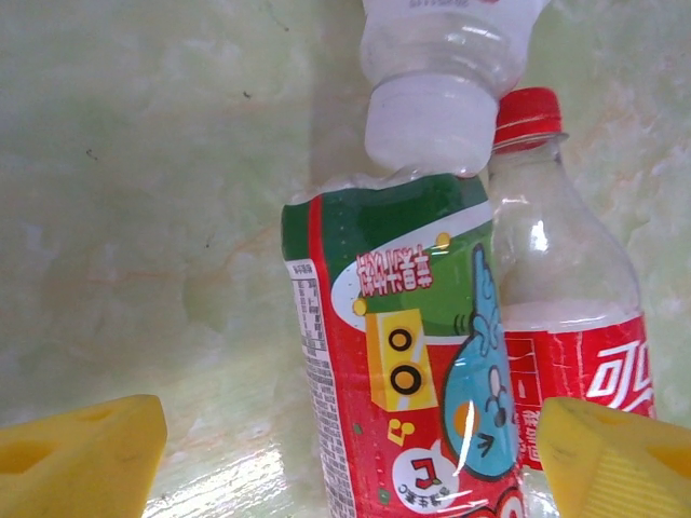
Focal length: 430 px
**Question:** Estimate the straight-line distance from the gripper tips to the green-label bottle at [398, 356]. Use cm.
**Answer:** 1.5

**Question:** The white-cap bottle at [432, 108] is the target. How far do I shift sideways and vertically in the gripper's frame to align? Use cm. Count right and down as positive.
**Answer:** (2.2, -5.1)

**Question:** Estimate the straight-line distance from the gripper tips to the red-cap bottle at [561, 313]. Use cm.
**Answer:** 7.9

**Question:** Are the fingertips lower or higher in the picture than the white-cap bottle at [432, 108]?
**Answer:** lower

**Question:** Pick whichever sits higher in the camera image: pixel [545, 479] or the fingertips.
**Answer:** the fingertips

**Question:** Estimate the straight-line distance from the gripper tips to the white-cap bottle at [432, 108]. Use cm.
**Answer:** 7.9

